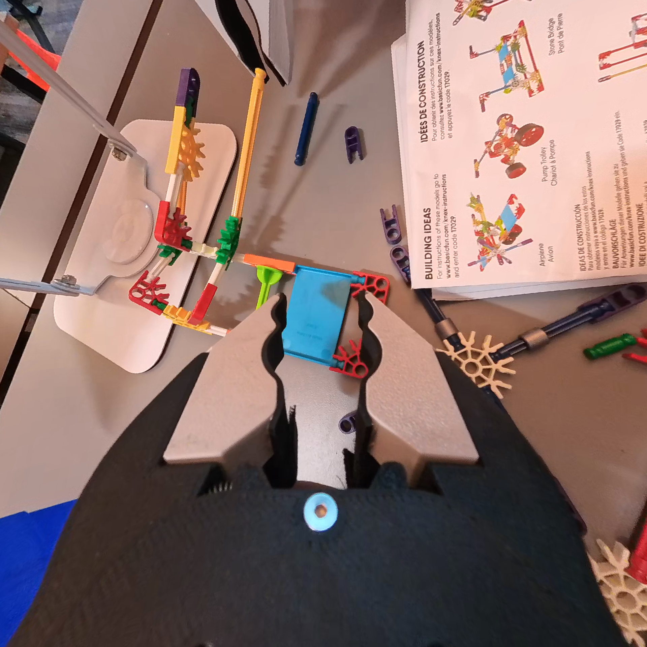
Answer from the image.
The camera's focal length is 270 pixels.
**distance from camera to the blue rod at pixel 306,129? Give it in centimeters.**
around 20.0 cm

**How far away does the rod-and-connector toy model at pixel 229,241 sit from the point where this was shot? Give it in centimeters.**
around 17.2 cm

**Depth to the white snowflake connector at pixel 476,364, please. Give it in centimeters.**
around 14.1 cm

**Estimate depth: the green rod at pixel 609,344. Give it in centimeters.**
around 12.3 cm

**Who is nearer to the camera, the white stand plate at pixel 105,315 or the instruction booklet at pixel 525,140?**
the instruction booklet

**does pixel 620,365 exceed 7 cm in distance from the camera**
yep

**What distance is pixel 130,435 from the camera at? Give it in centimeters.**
around 6.6 cm

